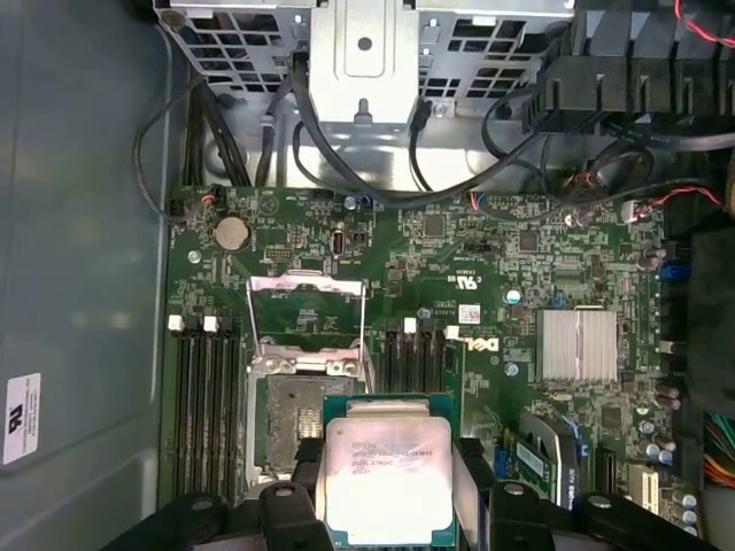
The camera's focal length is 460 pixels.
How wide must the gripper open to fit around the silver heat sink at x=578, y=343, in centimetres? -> 4.6 cm
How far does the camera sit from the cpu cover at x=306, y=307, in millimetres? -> 276 mm
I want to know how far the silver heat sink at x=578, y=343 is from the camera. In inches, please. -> 10.4 in
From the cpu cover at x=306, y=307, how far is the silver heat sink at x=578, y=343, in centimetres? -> 16.2 cm
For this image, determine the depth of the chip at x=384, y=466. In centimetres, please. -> 15.4 cm
